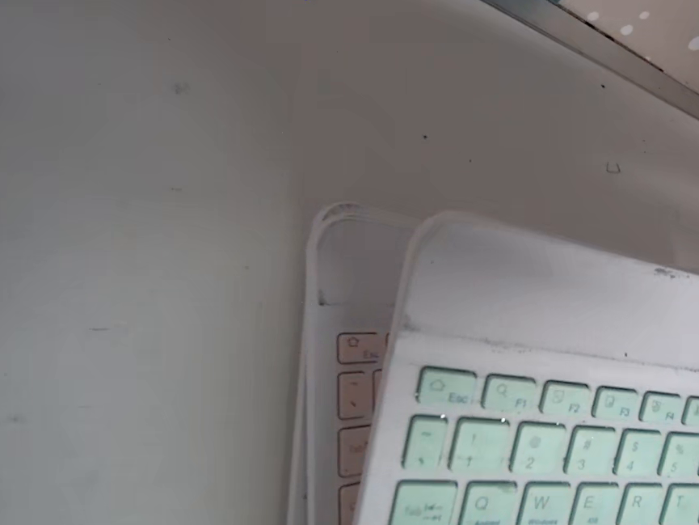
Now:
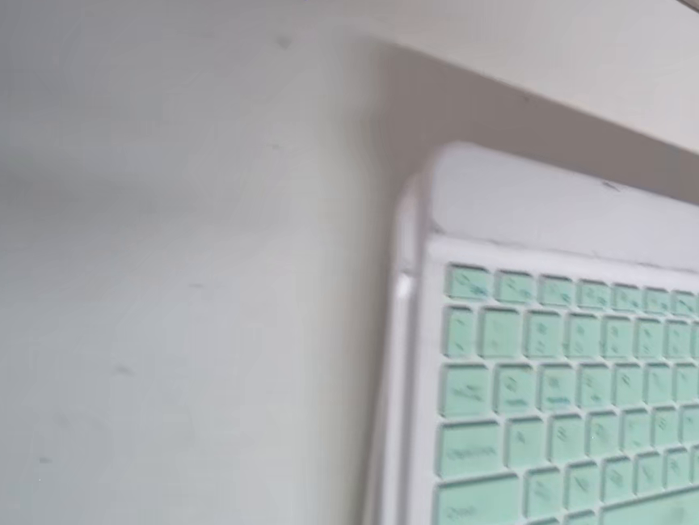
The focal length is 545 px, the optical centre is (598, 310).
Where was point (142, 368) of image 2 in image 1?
[39, 415]
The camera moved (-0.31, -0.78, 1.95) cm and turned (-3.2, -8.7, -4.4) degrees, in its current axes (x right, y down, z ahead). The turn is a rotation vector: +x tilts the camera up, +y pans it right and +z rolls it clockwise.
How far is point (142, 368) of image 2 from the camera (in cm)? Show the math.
In image 1: (39, 415)
Lens distortion: small
Corrected for the turn = (39, 415) rotated by (3.2, 8.7, 4.4) degrees = (185, 338)
Parallax in x = 185 − 142 = 43 px
Pixels from centre = 185 − 598 = -413 px
Depth = (focal length × move right − pixels from centre × move ahead) ÷ parallax = (545 × (-0.31) − (-413) × 1.95) ÷ 43 = (-168.95 − (-805.35)) ÷ 43 = 636.4 ÷ 43 = 14.8 cm
